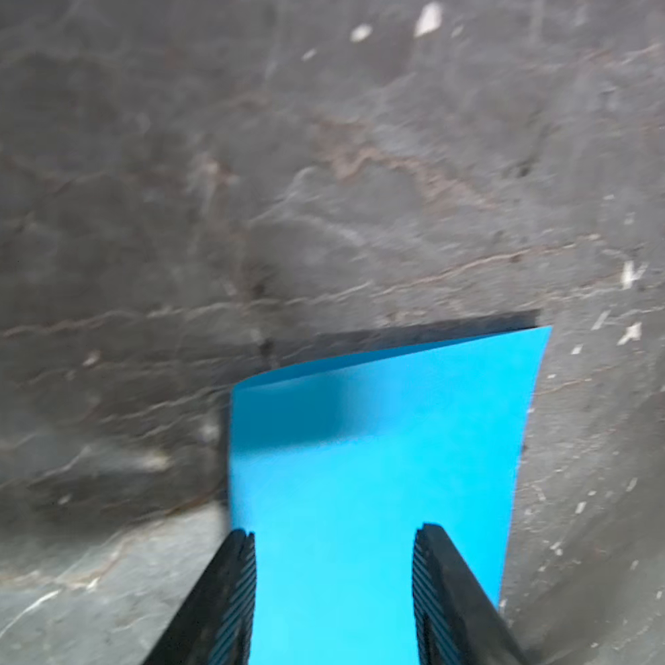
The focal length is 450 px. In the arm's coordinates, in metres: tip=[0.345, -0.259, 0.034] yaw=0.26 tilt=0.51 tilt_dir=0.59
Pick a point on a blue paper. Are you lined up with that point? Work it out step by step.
Blue paper: at (375, 463)
Going straight down, the gripper lands at: (290, 494)
Gap right in the picture: about 0.025 m
Gap up in the picture: about 0.001 m
Picture right, in the arm's axes = (cos(yaw), sin(yaw)) = (cos(0.26), sin(0.26)) = (0.966, 0.257)
Picture up, in the arm's axes = (-sin(yaw), cos(yaw)) = (-0.257, 0.966)
Move = gap right * picture right + gap up * picture up = 0.025 * (0.966, 0.257) + 0.001 * (-0.257, 0.966) = (0.024, 0.007) m
Goal = tip + move = (0.345, -0.259) + (0.024, 0.007) = (0.369, -0.252) m
Distance to move = sqrt(0.024^2 + 0.007^2) = 0.025 m
Lined up (within 0.02 m)? 0.025 >= 0.02, so no
